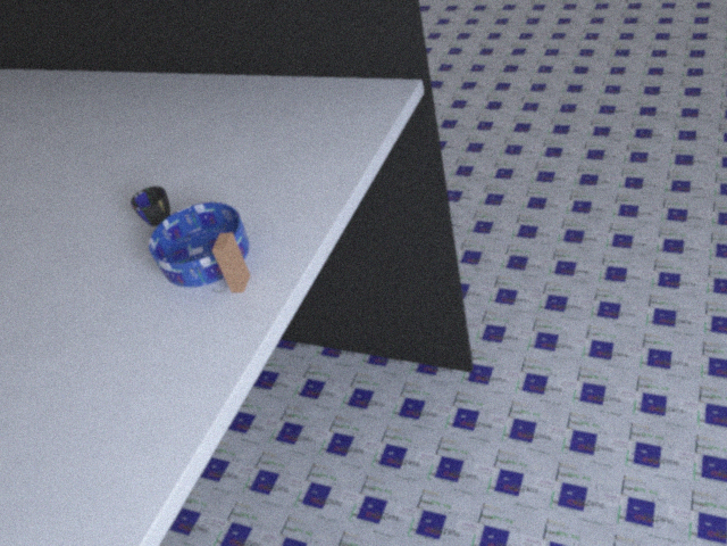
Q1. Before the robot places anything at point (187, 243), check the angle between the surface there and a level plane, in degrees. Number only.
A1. 0

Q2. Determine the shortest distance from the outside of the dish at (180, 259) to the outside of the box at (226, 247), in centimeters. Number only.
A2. 1.3

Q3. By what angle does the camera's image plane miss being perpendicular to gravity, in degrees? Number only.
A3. 48

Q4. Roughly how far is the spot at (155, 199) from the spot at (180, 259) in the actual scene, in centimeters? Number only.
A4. 15.9

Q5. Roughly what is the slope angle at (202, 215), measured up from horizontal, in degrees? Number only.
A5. 88

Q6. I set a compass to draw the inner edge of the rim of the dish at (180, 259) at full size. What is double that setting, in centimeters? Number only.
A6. 13.4

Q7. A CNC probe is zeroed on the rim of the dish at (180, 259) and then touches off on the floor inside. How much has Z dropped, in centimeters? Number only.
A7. 4.2

